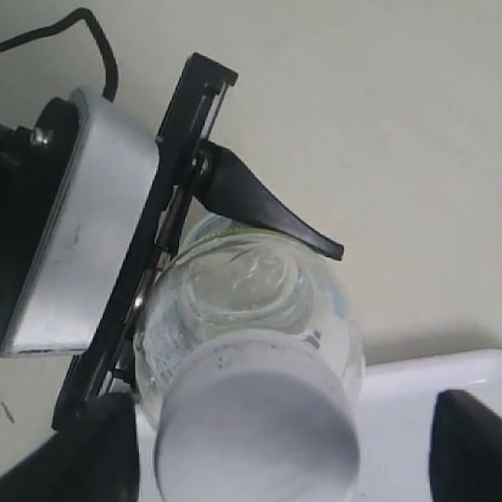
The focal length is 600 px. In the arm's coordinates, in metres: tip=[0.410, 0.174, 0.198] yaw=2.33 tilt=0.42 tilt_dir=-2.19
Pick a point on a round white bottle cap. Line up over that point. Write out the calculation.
Round white bottle cap: at (258, 450)
Going straight down, the gripper lands at: (287, 439)
Error right in the image ≈ -0.005 m
Error up in the image ≈ 0.001 m
Image right, in the arm's axes = (cos(yaw), sin(yaw)) = (cos(2.33), sin(2.33)) = (-0.688, 0.725)
Image up, in the arm's axes = (-sin(yaw), cos(yaw)) = (-0.725, -0.688)
Move = error right × image right + error up × image up = -0.005 × (-0.688, 0.725) + 0.001 × (-0.725, -0.688) = (0.003, -0.004) m
New position = tip + move = (0.410, 0.174) + (0.003, -0.004) = (0.413, 0.170) m
Distance to move = √(0.003² + (-0.004)²) = 0.005 m
Lined up before moving (within 0.02 m)? 0.005 < 0.02, so yes
